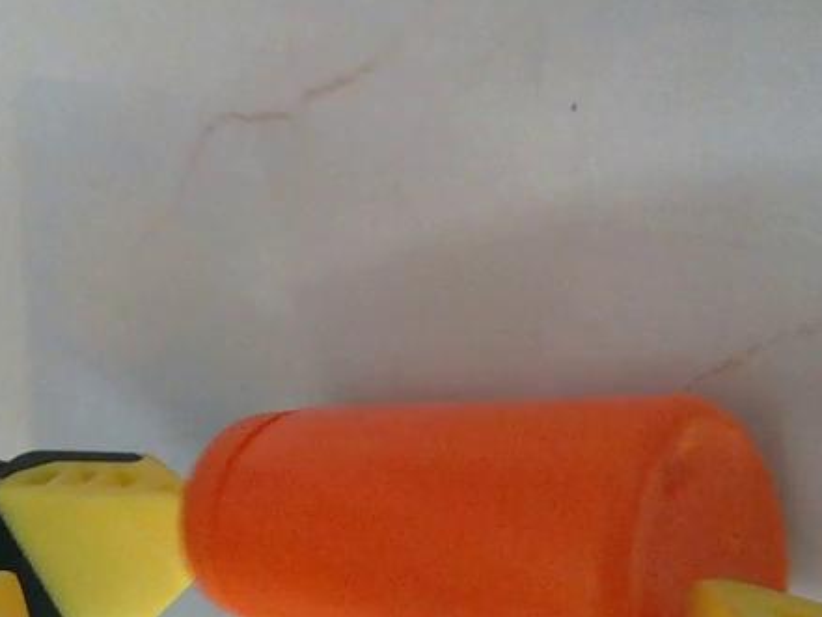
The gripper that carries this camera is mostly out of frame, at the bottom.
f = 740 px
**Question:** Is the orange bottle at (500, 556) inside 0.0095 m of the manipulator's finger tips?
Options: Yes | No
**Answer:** No

